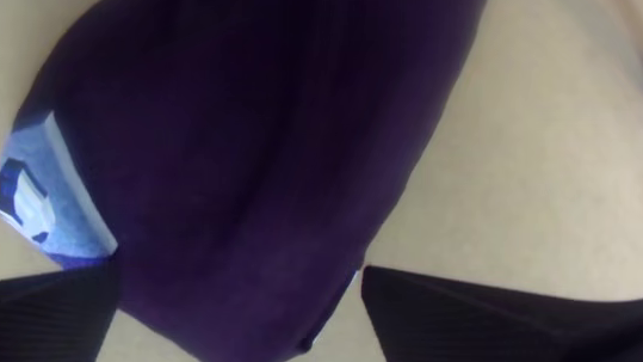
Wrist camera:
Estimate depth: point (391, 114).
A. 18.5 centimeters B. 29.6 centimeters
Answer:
A.
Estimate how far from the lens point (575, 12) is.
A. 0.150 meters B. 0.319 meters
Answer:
B.
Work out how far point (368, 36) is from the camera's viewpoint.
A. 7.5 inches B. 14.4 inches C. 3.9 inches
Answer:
A.
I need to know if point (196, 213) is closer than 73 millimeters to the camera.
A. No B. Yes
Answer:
A.
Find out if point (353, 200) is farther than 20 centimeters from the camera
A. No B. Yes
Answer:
A.
